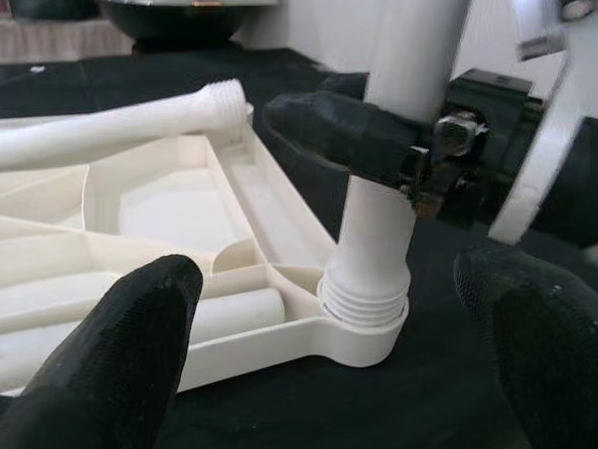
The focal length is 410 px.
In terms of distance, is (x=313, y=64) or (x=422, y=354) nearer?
(x=422, y=354)

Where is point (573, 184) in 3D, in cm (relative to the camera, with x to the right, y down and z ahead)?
(9.2, -1.3, 13.7)

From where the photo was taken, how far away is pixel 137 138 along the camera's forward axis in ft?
1.34

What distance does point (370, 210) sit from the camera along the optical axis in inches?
8.62

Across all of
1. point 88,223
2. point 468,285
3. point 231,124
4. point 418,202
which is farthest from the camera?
point 231,124

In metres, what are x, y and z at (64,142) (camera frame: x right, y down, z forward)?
(-0.214, -0.075, 0.381)

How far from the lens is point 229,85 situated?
17.18 inches

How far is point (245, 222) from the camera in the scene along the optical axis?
1.058ft

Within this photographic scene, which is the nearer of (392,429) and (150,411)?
(150,411)

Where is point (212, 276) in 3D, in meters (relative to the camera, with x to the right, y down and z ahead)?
(-0.056, 0.034, 0.271)

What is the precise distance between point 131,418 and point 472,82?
0.16 meters

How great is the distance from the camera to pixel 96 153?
0.40 meters

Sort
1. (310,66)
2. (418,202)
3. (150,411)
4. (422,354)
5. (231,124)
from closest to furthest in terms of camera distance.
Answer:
(150,411)
(418,202)
(422,354)
(231,124)
(310,66)

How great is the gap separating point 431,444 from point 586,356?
0.630 ft

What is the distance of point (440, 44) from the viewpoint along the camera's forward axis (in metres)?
0.16

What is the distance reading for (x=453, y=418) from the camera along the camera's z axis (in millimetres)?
239

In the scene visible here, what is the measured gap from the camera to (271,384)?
249 mm

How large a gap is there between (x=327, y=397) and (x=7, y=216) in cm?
26.0

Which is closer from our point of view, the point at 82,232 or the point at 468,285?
the point at 468,285

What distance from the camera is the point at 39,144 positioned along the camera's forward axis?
0.37 m

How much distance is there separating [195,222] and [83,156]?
13.6cm

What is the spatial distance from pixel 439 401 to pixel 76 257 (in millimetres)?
256

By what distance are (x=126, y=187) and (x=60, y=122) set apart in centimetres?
8.7
